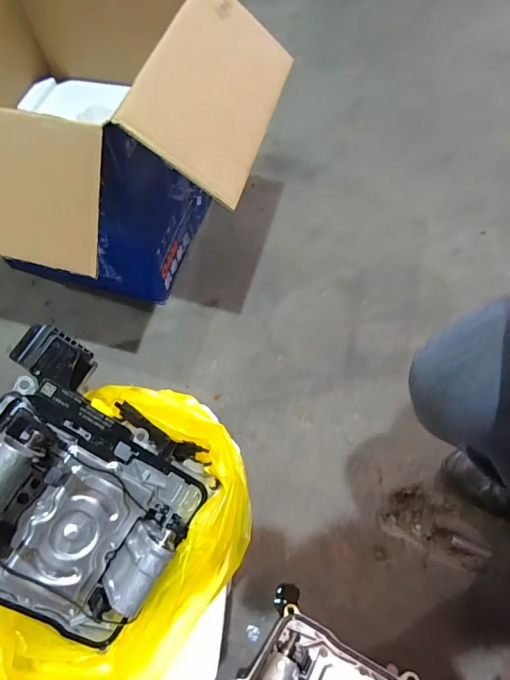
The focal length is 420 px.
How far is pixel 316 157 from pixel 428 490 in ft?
2.507

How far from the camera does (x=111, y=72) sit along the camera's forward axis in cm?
84.0

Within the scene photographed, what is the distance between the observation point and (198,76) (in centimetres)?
64.5

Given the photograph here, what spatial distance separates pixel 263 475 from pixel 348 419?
6.63 inches

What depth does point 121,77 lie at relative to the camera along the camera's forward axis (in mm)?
846

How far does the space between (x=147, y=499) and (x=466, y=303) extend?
67.1cm

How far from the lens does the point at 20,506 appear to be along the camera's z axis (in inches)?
13.55

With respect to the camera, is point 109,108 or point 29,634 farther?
point 109,108

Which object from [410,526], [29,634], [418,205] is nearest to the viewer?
[29,634]

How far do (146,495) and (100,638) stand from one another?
14.3 cm

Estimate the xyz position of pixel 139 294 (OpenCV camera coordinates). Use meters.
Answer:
(-0.224, -0.080, 0.795)

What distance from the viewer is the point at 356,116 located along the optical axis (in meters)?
1.115

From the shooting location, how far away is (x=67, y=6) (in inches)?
28.95

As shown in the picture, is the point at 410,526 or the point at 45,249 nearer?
the point at 45,249

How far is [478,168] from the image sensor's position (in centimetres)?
98.9

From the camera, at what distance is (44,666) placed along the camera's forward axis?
1.185 feet

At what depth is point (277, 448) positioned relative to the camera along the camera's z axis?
67.0 centimetres

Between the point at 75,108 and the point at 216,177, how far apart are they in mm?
429

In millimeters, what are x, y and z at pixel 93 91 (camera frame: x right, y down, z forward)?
(-314, -465, 832)

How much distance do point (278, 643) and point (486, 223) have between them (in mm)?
871

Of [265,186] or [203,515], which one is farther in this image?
[265,186]

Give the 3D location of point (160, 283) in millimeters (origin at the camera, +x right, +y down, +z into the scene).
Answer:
(-182, -100, 789)

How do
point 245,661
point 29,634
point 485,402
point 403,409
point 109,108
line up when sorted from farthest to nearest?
1. point 109,108
2. point 403,409
3. point 245,661
4. point 29,634
5. point 485,402
